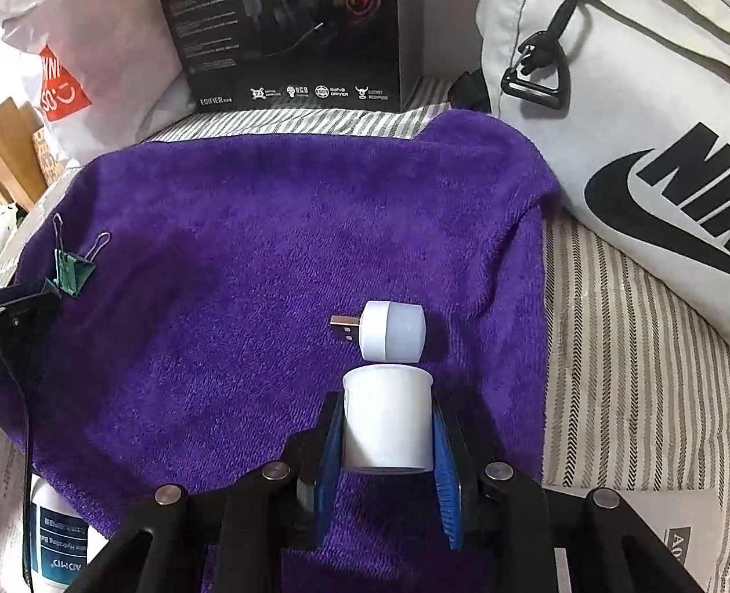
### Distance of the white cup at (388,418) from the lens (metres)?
Its depth is about 0.099 m.

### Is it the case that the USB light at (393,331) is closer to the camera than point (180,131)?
Yes.

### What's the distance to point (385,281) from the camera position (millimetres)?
Roughly 161 mm from the viewpoint.

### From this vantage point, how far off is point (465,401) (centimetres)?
12.6 cm or so.

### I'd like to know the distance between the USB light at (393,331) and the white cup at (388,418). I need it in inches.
I'd say 1.3 in.

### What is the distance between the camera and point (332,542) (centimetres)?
Looks like 10.4 cm.

